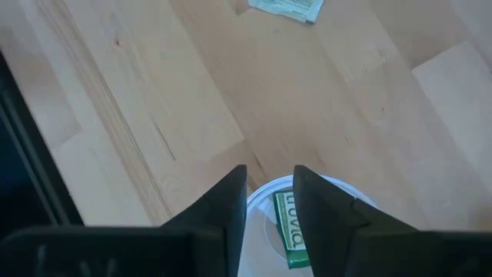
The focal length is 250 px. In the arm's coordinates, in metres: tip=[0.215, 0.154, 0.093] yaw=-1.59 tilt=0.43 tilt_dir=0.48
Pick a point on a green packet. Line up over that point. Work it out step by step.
Green packet: at (290, 225)
Spot straight below the gripper: (284, 160)
Gap right in the picture ≈ 0.007 m
Gap up in the picture ≈ -0.046 m
Picture right, in the arm's axes = (cos(yaw), sin(yaw)) = (cos(-1.59), sin(-1.59)) = (-0.019, -1.000)
Picture up, in the arm's axes = (-sin(yaw), cos(yaw)) = (1.000, -0.019)
Move = gap right * picture right + gap up * picture up = 0.007 * (-0.019, -1.000) + (-0.046) * (1.000, -0.019) = (-0.046, -0.006) m
New position = tip + move = (0.215, 0.154) + (-0.046, -0.006) = (0.169, 0.148) m
Distance to move = sqrt((-0.046)^2 + (-0.006)^2) = 0.046 m
Lined up already (within 0.02 m)? 0.046 >= 0.02, so no
